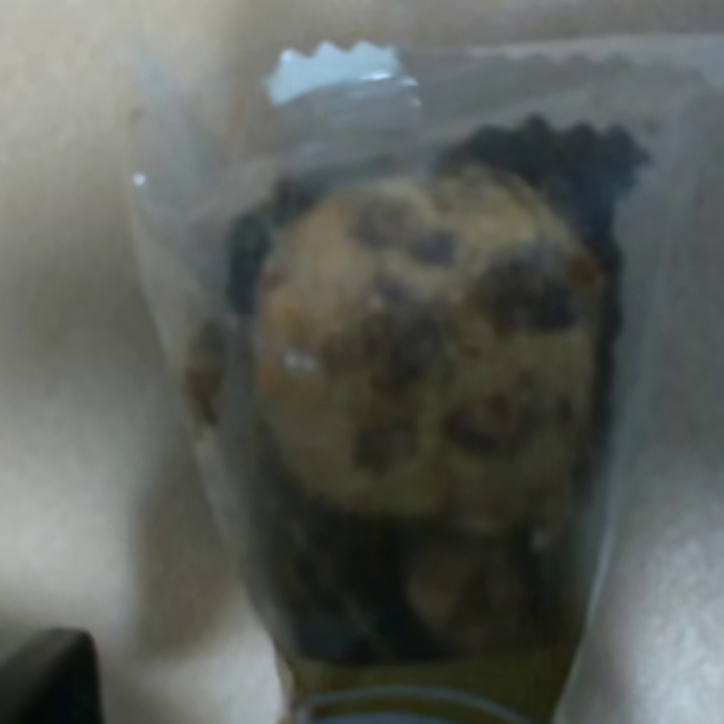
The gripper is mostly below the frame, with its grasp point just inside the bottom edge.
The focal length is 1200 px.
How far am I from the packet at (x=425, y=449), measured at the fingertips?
42 mm
